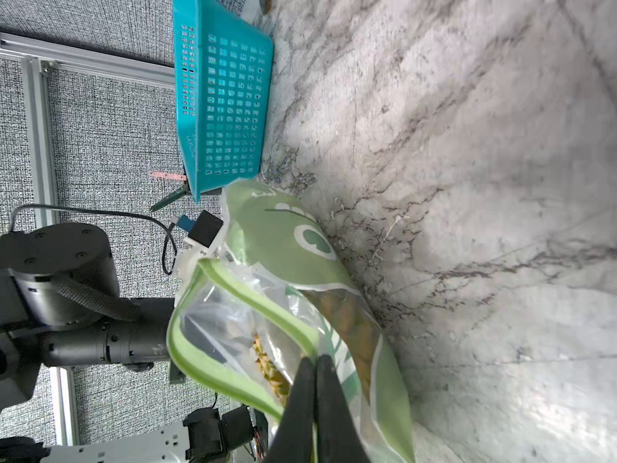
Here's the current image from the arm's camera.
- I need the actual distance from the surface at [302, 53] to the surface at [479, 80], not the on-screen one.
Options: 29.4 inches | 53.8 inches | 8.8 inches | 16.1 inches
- 8.8 inches
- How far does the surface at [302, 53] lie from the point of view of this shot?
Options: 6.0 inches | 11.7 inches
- 11.7 inches
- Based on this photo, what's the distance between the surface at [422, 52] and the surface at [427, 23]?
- 0.6 inches.
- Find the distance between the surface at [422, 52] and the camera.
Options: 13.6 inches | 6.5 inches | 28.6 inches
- 6.5 inches
